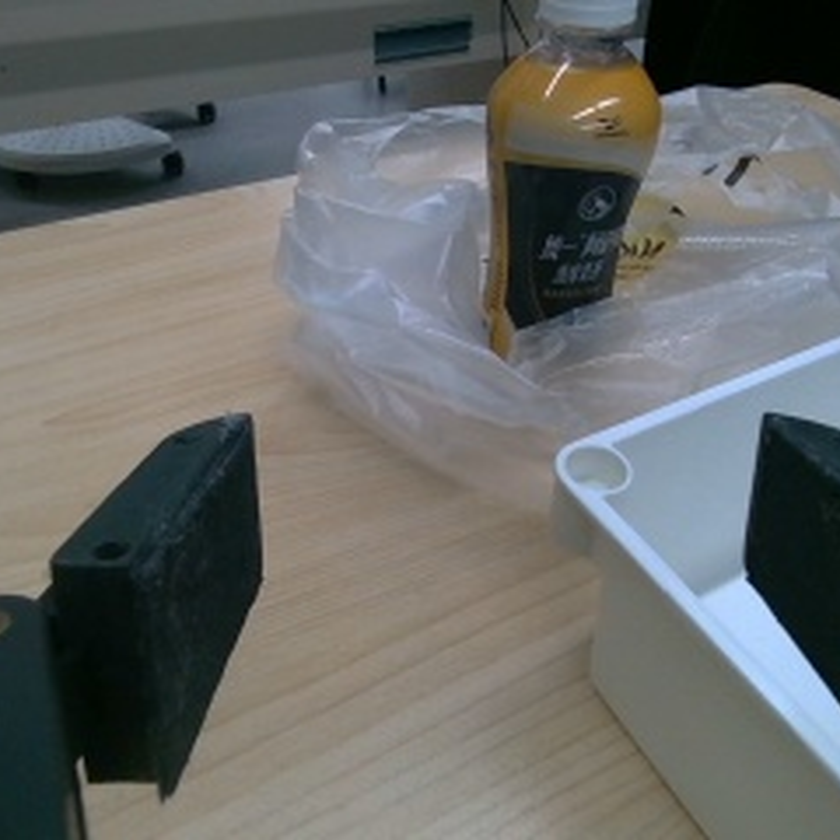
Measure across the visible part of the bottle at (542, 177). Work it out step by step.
True size: about 4.9 cm
Edge pixels: (490, 177), (637, 179)
Size in the image = sqrt((637 - 490)^2 + (179 - 177)^2) = 147 px
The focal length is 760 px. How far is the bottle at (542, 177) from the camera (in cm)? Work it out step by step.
Distance from the camera = focal length * true size / size in the image = 760 * 4.9 / 147 = 25.3 cm
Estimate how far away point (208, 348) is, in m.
0.35
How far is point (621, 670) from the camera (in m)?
0.21
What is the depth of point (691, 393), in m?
0.21
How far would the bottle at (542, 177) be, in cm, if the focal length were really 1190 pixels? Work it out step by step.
Distance from the camera = focal length * true size / size in the image = 1190 * 4.9 / 147 = 39.7 cm
